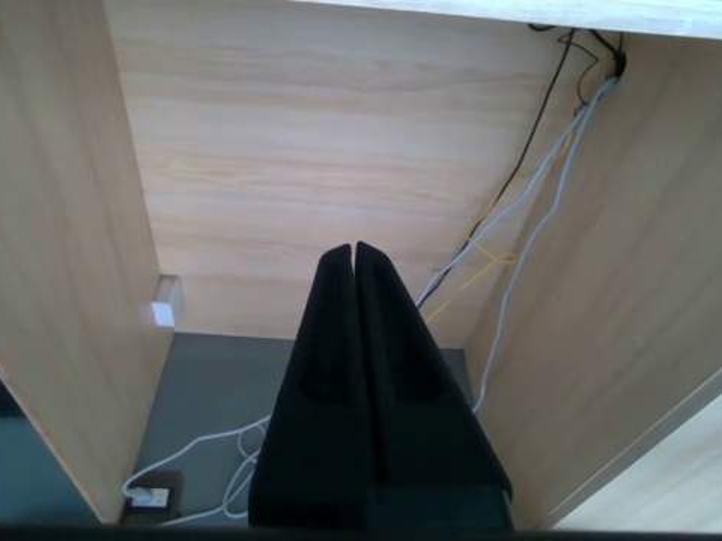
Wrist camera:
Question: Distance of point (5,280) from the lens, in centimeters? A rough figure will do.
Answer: 52 centimeters

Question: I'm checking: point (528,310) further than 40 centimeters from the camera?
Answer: Yes

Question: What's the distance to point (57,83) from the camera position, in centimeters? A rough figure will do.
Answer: 60 centimeters

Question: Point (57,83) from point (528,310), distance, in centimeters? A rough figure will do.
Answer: 83 centimeters

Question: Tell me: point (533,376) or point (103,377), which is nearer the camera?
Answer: Point (103,377)

